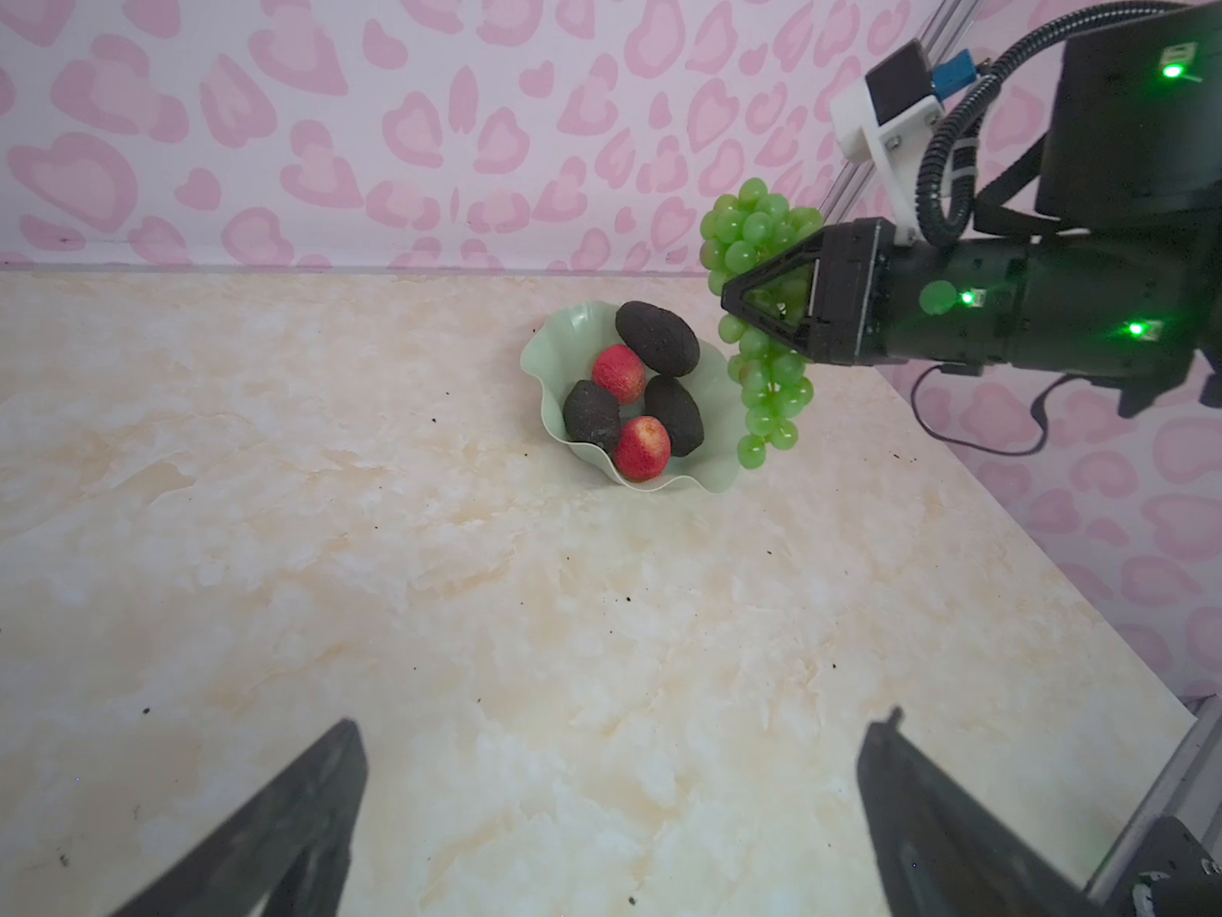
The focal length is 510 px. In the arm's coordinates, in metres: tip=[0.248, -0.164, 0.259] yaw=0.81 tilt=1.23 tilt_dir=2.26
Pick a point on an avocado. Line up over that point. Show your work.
Avocado: pixel (654, 332)
Going straight down, the gripper lands at: (456, 891)
Error right in the image ~ 0.106 m
Error up in the image ~ 0.398 m
Image right, in the arm's axes = (cos(yaw), sin(yaw)) = (cos(0.81), sin(0.81)) = (0.689, 0.724)
Image up, in the arm's axes = (-sin(yaw), cos(yaw)) = (-0.724, 0.689)
Move = error right * image right + error up * image up = 0.106 * (0.689, 0.724) + 0.398 * (-0.724, 0.689) = (-0.215, 0.351) m
New position = tip + move = (0.248, -0.164) + (-0.215, 0.351) = (0.033, 0.187) m
Length of the move = sqrt((-0.215)**2 + 0.351**2) = 0.412 m
Lined up to begin with (within 0.02 m)? 0.412 >= 0.02, so no
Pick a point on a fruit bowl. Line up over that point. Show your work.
Fruit bowl: pixel (577, 332)
Going straight down, the gripper lands at: (456, 891)
Error right in the image ~ 0.035 m
Error up in the image ~ 0.397 m
Image right, in the arm's axes = (cos(yaw), sin(yaw)) = (cos(0.81), sin(0.81)) = (0.689, 0.724)
Image up, in the arm's axes = (-sin(yaw), cos(yaw)) = (-0.724, 0.689)
Move = error right * image right + error up * image up = 0.035 * (0.689, 0.724) + 0.397 * (-0.724, 0.689) = (-0.263, 0.299) m
New position = tip + move = (0.248, -0.164) + (-0.263, 0.299) = (-0.015, 0.135) m
Length of the move = sqrt((-0.263)**2 + 0.299**2) = 0.398 m
Lined up to begin with (within 0.02 m)? 0.398 >= 0.02, so no
